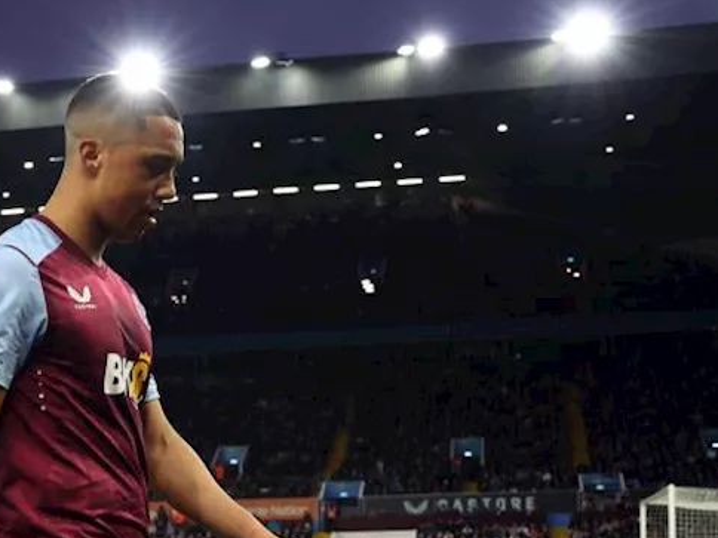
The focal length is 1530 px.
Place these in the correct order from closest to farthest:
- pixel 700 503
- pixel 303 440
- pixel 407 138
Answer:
pixel 700 503 < pixel 407 138 < pixel 303 440

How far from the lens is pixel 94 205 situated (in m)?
3.60

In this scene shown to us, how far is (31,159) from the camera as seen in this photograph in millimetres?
46157

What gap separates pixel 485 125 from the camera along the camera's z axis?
46.0m

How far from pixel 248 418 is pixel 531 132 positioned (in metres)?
18.2

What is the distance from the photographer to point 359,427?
58334 millimetres

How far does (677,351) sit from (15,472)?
188 feet

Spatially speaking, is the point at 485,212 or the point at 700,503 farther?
the point at 485,212

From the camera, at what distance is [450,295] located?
199 feet

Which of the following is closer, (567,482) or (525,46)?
(525,46)

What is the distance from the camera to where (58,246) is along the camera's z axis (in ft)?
11.4

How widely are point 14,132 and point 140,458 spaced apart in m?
38.5

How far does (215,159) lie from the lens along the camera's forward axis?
49.4 meters

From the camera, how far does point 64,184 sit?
11.9 feet

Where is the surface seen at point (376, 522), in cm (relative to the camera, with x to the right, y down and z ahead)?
(57, 845, 5117)

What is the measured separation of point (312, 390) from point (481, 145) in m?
15.9

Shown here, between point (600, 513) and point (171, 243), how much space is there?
888 inches

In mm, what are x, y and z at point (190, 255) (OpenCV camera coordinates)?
(-6893, -567, 62719)

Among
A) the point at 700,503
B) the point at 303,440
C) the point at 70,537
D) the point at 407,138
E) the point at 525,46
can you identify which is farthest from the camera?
the point at 303,440

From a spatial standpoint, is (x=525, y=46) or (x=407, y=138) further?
(x=407, y=138)

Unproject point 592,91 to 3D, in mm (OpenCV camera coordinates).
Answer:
(6006, -4608, 41300)

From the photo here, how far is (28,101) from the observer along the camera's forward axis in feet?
132

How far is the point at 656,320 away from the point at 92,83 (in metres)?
56.7
